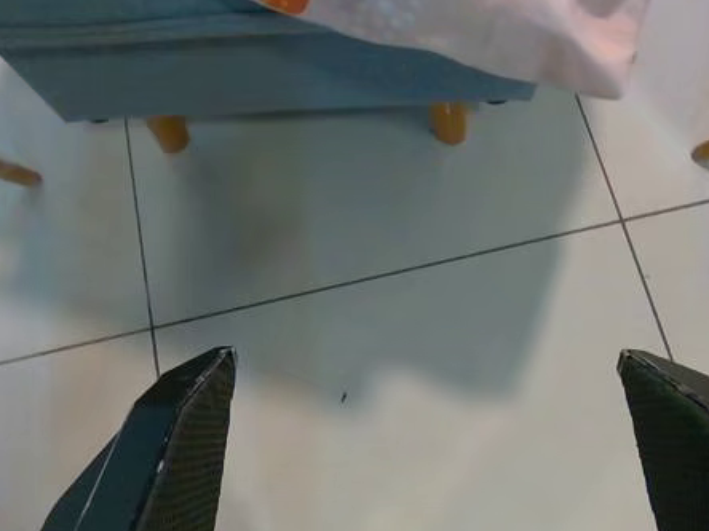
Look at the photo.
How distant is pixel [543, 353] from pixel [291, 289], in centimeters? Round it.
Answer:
Around 33 centimeters, point to point.
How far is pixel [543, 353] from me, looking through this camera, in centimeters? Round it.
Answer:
Around 81 centimeters.
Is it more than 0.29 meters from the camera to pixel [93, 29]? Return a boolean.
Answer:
true
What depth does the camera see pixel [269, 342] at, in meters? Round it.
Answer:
Estimated at 0.84 meters.
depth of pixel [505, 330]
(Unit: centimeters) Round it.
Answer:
It's roughly 82 centimeters from the lens.
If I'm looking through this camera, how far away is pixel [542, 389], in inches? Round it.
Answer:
It's 31 inches away.
